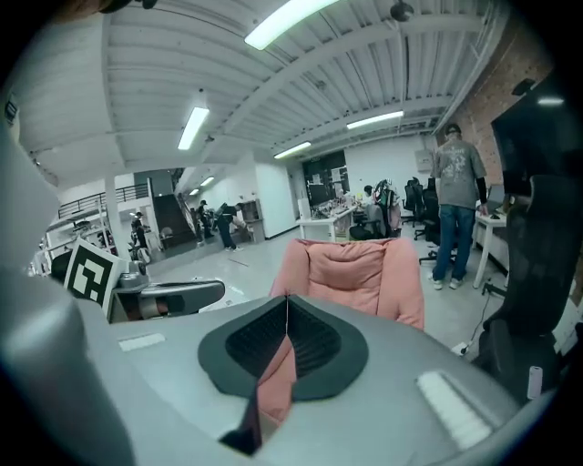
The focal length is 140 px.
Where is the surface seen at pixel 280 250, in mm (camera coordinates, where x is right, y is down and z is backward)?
(-194, 527, -3133)

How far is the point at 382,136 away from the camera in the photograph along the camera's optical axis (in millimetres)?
3056

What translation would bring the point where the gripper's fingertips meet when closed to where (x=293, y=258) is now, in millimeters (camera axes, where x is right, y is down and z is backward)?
(34, 108, -594)

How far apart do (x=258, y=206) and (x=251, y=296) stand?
2.79 meters

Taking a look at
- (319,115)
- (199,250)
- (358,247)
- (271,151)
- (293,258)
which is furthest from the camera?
(271,151)

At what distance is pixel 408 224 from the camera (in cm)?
300.4

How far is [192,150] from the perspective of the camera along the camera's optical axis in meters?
2.76

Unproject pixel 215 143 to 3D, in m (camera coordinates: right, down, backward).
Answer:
(-1.589, -1.842, -2.518)

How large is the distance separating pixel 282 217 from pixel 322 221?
289.4 centimetres

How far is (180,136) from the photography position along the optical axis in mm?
2020

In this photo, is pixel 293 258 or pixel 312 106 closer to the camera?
pixel 293 258

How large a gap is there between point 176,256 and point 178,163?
2.43 m

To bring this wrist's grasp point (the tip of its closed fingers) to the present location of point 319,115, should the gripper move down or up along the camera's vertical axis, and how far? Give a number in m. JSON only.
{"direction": "up", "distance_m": 2.507}

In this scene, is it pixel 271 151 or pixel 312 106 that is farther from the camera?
pixel 271 151

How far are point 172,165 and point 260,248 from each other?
3222mm

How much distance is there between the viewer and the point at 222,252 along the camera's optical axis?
359.6 cm

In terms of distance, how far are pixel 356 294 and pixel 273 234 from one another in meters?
3.82

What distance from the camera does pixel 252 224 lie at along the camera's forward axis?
383.6 centimetres

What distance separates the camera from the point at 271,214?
4.20 metres

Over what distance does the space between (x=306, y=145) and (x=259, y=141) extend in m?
1.28

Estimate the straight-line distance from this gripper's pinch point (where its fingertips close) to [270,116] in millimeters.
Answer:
3177

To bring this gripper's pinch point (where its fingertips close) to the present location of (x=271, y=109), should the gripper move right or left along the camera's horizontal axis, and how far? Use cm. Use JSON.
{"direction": "left", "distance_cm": 31.7}

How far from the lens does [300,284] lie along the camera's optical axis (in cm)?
65.1

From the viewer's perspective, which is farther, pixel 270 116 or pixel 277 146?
pixel 277 146

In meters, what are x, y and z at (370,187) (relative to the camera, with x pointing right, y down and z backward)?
(1.760, -0.861, -2.654)

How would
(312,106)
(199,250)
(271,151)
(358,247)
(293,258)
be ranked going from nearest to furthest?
(358,247) → (293,258) → (312,106) → (199,250) → (271,151)

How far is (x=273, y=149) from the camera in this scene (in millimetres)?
4043
